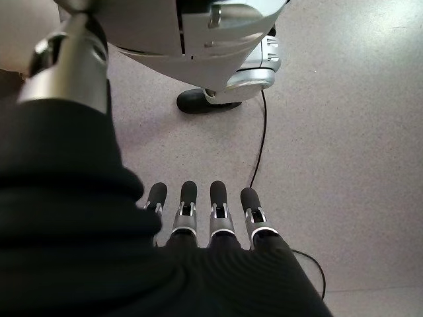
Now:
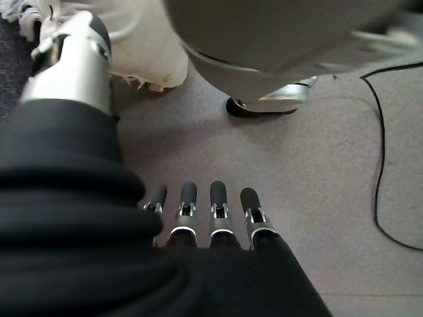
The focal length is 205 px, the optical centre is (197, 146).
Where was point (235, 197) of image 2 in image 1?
hidden
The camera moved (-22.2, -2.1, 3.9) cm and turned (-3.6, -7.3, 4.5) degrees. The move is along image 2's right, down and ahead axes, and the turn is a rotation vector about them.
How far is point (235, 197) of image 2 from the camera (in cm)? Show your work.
In image 1: hidden, so can't triangulate
Estimated depth ≈ 64.3 cm
